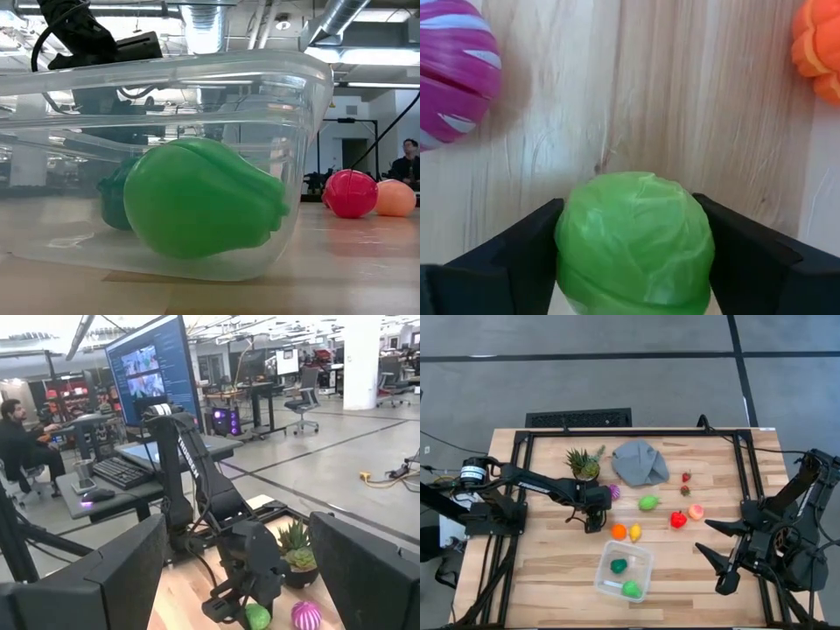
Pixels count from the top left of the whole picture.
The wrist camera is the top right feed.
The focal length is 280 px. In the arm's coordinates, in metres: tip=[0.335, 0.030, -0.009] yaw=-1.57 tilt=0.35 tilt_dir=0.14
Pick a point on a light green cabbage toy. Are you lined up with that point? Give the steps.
Light green cabbage toy: pixel (633, 241)
Going straight down, the gripper lands at: (626, 209)
Gap right in the image ≈ 0.001 m
Gap up in the image ≈ 0.000 m
Image right, in the arm's axes = (cos(yaw), sin(yaw)) = (cos(-1.57), sin(-1.57)) = (0.001, -1.000)
Image up, in the arm's axes = (-sin(yaw), cos(yaw)) = (1.000, 0.001)
Move = gap right · image right + gap up · image up = 0.001 · (0.001, -1.000) + 0.000 · (1.000, 0.001) = (0.000, -0.001) m
Target = tip + move = (0.335, 0.030) + (0.000, -0.001) = (0.335, 0.029) m
Length of the move = √(0.000² + (-0.001)²) = 0.001 m
Lined up (within 0.02 m)? 0.001 < 0.02, so yes
